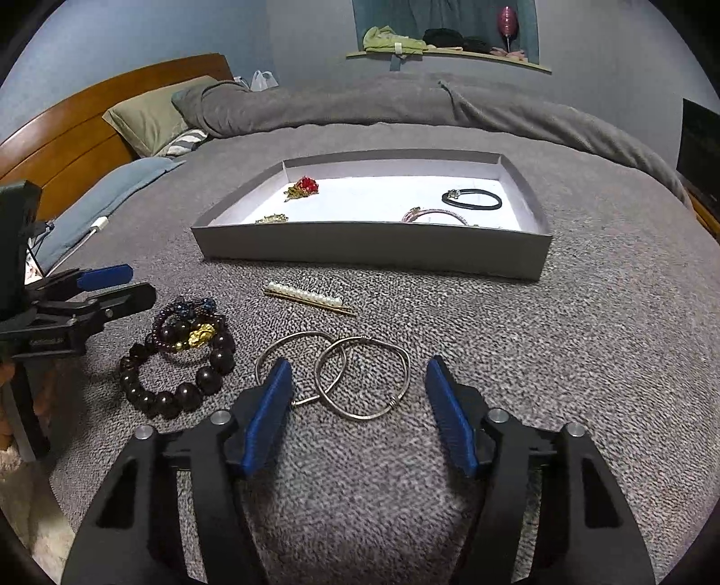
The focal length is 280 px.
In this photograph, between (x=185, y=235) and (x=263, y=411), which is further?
(x=185, y=235)

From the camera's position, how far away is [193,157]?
0.716m

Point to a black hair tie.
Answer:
(473,198)

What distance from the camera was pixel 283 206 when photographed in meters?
0.300

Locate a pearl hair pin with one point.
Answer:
(306, 297)

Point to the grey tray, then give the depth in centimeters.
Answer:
[369, 248], 18.0 centimeters

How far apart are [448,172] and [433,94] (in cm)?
46.3

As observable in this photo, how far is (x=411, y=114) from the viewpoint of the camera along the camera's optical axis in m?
0.589

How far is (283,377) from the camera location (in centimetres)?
10.6

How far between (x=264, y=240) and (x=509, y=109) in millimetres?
673

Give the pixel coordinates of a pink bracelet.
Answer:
(439, 215)

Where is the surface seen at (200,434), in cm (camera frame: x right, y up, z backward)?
(-4.5, -4.0, -6.3)

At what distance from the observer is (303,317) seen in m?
0.165

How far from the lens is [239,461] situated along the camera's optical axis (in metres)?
0.059

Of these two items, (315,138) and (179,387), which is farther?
(315,138)

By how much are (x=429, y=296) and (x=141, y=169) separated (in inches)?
35.68

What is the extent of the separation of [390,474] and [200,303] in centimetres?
17.0

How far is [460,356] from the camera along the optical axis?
127 millimetres

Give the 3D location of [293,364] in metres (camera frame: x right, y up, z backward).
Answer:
(-0.033, -0.036, -0.138)

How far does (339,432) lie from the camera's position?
105mm

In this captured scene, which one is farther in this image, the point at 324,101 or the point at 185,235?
the point at 324,101

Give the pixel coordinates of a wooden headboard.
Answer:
(68, 135)

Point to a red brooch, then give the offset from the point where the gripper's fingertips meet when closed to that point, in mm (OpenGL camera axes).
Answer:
(306, 185), offset (-63, 171, -187)
